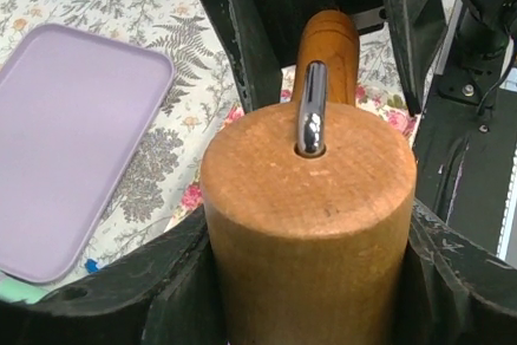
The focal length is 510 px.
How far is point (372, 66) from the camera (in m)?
0.66
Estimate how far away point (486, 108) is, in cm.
63.2
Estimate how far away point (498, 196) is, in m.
0.58
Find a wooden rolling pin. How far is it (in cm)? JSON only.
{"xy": [307, 209], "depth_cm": 8.2}
